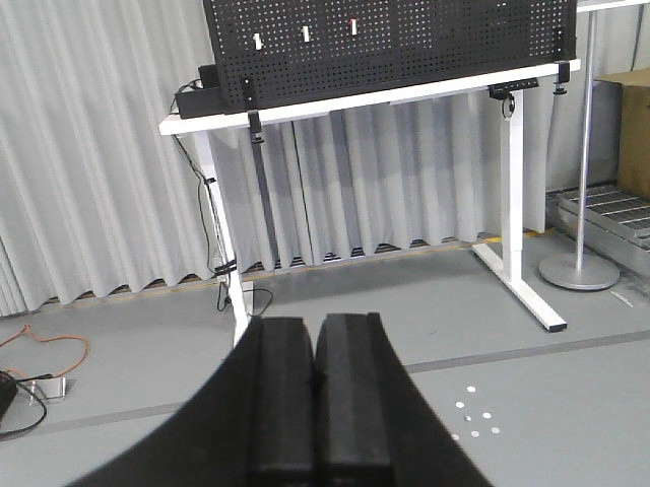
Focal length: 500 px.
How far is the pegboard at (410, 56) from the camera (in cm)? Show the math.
True size ≈ 98.1 cm
Opposite edges: (215, 56), (574, 56)
Size in the image = 574 − 215 = 359 px
Distance = focal length × true size / size in the image = 500 × 98.1 / 359 = 136.6 cm
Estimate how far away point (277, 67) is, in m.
1.34
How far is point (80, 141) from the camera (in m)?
2.04
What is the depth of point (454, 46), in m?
1.37
